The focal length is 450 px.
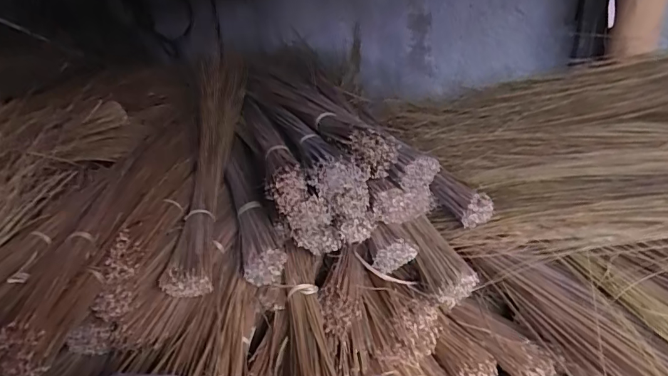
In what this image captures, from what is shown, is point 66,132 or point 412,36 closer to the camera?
point 66,132

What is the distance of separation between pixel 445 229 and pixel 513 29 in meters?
0.553

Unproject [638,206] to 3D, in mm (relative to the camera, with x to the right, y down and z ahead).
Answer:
(413, 25, 609)

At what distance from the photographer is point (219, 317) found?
63.9 centimetres

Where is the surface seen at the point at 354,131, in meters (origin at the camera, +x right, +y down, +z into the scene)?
(0.031, -0.083, 0.665)

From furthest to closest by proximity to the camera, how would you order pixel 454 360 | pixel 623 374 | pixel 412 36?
pixel 412 36 > pixel 454 360 > pixel 623 374

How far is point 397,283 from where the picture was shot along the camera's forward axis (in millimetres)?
705

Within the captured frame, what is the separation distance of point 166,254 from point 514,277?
547 mm

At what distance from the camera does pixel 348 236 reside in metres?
0.692

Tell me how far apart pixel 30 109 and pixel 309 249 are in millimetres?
635

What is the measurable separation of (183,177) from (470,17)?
79.8cm

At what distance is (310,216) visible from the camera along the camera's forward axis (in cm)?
66.9

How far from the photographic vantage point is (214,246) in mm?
754

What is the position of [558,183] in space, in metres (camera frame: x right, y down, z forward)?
(0.355, -0.006, 0.710)

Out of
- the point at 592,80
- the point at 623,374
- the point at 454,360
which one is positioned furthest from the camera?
the point at 592,80

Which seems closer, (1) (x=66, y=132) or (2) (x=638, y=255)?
(2) (x=638, y=255)

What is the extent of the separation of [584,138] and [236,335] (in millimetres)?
635

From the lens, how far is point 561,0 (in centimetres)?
95.7

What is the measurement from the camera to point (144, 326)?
0.616 m

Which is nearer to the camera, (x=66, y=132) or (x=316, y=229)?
(x=316, y=229)

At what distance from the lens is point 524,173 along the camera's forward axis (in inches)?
29.72

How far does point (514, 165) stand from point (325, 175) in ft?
1.139

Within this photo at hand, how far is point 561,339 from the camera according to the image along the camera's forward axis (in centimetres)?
65.8
